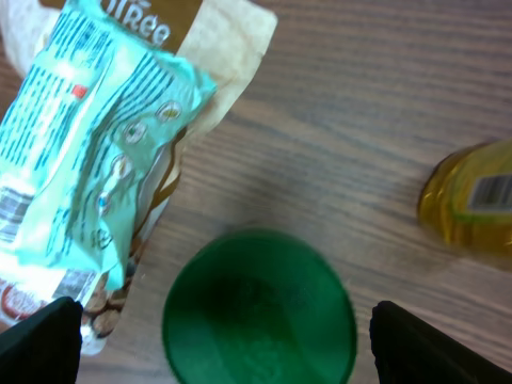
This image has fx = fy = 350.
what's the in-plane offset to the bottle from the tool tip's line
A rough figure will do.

right by 10 centimetres, then up by 2 centimetres

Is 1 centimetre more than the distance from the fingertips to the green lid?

no

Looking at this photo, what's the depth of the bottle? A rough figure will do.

13 centimetres

